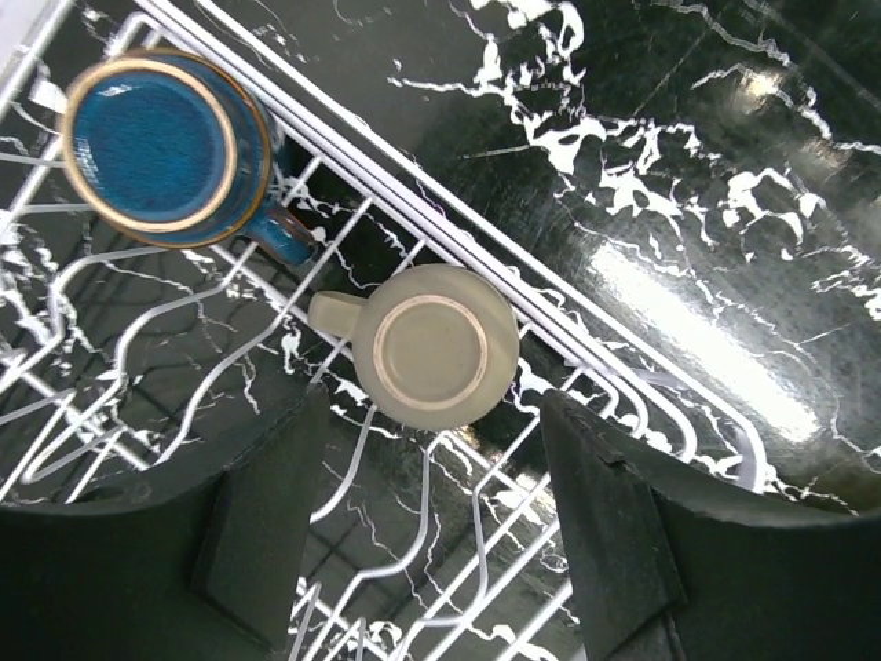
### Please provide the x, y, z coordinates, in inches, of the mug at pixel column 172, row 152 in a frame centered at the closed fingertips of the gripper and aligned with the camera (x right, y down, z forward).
(-3.2, -3.0, 0.5)

